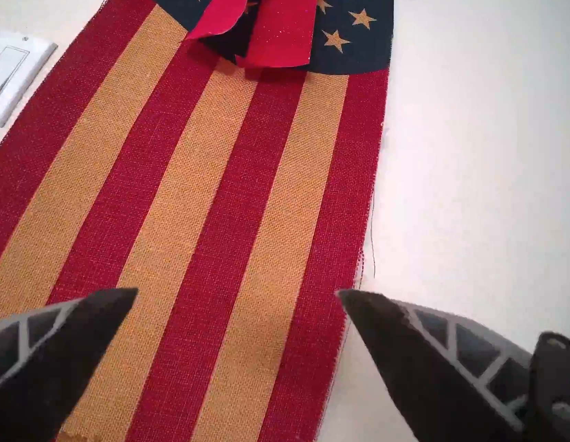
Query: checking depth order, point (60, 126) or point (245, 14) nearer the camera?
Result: Point (60, 126)
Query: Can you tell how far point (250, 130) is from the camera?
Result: ~32.5 cm
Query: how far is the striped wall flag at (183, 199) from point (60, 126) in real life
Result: ~13.3 cm
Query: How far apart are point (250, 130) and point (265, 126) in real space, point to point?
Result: ~1.6 cm
